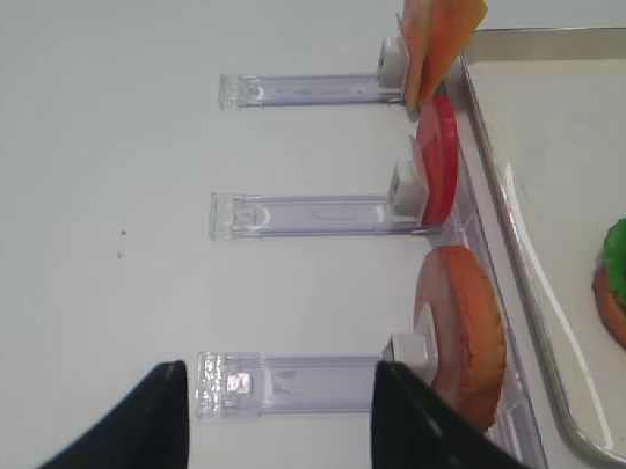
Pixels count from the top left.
- How does the arm need to move the fingertips, in the gripper frame, to reach the tomato slice seen at (438, 126) in cm? A rough figure will do.
- right: 10 centimeters, up: 2 centimeters, forward: 24 centimeters
